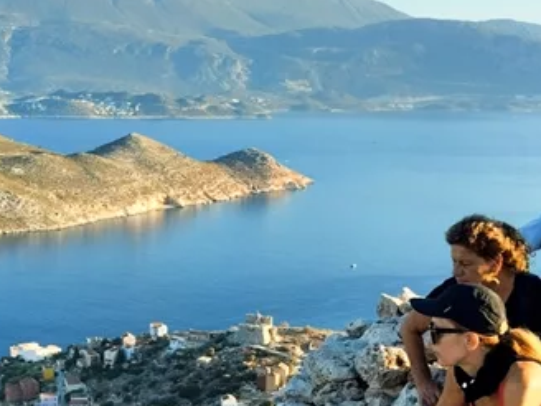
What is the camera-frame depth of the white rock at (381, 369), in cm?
537.9
